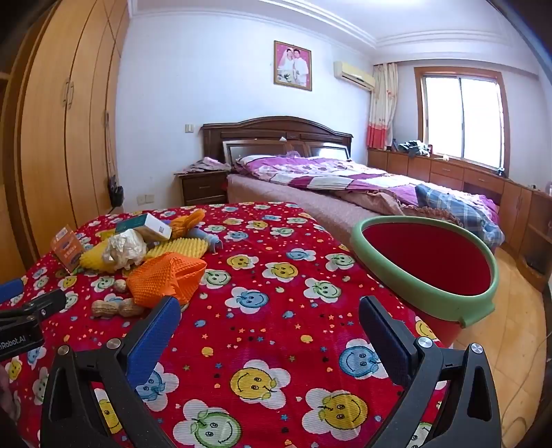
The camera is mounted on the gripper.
1. Estimate, in the real 3D scene, the distance from the spot at 435,135 to the spot at 254,109. I need it in meters.
2.77
2. So how far away from us is the spot at 313,86 in this picture in meters?
2.27
3. Next: the spot at 235,284 or the spot at 254,109, which is closer to the camera?
spot at 235,284
4. Which of the two, the spot at 145,186 or the spot at 332,134, is further from the camera?
spot at 332,134
5. What is the distance between the spot at 313,86 and the spot at 332,134, measured point to point in meters?
0.73
6. Who's farther from the camera here, the spot at 435,135 or the spot at 393,242?
spot at 435,135
